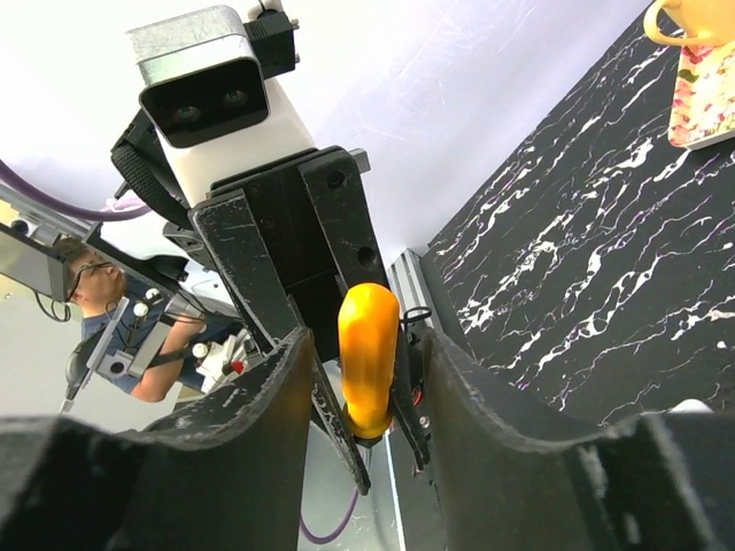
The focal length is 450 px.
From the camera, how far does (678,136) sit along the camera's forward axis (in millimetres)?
454

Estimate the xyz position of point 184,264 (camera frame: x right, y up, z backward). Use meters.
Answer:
(-0.217, 0.018, -0.518)

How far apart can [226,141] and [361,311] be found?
106 millimetres

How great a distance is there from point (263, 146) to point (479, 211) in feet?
1.914

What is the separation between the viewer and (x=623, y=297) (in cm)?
42.4

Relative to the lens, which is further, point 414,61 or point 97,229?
point 414,61

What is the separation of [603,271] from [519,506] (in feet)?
1.490

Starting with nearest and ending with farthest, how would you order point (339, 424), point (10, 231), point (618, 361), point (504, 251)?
point (339, 424) < point (618, 361) < point (504, 251) < point (10, 231)

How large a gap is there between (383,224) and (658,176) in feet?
1.502

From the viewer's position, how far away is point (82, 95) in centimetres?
65.5

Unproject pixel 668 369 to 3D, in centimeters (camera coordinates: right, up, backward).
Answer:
(23.8, -7.1, -35.7)

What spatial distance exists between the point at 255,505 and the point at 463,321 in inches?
21.68

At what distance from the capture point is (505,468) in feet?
0.221

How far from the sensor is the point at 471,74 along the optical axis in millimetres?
701

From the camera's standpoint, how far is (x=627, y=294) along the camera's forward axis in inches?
16.65

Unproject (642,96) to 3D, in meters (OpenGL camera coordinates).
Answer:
(0.333, 0.226, -0.547)

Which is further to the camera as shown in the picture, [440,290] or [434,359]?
[440,290]

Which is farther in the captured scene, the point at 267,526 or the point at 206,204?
the point at 206,204

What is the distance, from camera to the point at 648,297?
1.323 feet

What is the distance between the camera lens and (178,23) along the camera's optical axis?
0.146 meters

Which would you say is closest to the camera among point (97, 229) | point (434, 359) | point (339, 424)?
point (434, 359)

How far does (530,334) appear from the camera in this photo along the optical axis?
499 mm

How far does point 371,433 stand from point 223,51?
14.1cm
